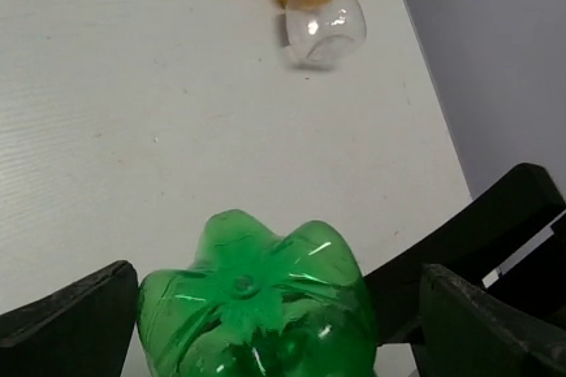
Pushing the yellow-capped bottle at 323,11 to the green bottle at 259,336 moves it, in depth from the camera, closer
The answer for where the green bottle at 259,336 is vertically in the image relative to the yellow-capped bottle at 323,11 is down.
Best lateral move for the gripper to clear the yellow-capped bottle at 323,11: left.
